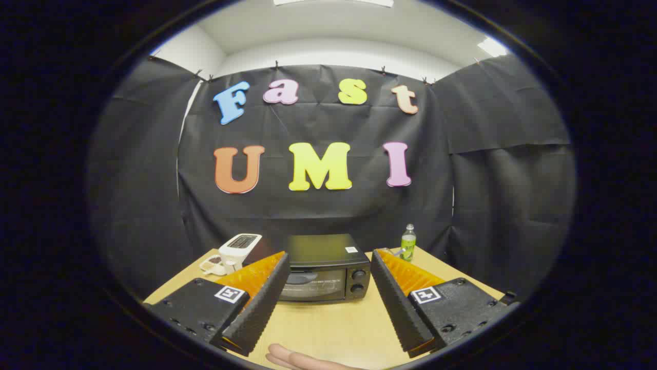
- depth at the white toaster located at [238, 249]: 0.445 m
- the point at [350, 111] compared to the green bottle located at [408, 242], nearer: the green bottle located at [408, 242]
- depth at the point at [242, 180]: 0.823 m
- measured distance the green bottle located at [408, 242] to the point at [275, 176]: 0.729 m
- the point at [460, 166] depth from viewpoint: 0.834 m
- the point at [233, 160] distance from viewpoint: 0.829 m
